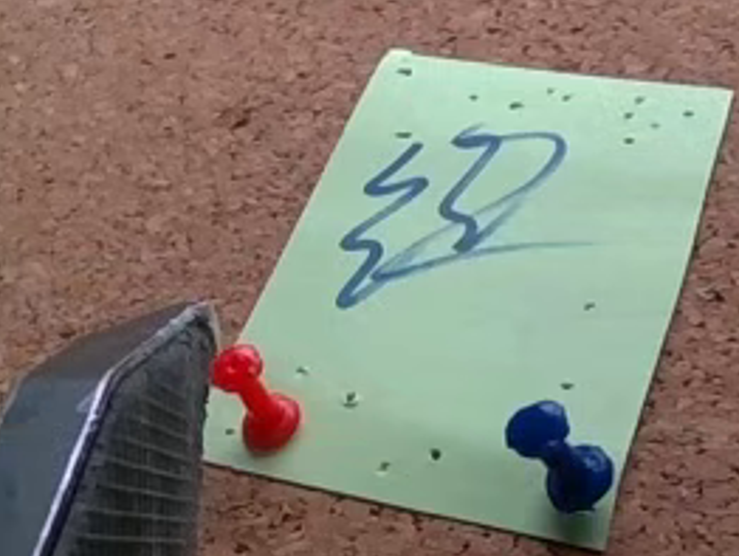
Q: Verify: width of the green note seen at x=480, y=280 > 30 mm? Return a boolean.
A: True
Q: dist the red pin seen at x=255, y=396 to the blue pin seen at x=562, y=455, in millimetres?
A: Around 37 mm, point to point.
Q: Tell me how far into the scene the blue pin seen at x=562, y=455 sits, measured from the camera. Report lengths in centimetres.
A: Close to 11.7 cm.
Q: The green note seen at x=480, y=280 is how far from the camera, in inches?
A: Its depth is about 5.7 in.
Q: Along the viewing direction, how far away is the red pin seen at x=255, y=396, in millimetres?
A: Its depth is about 129 mm.
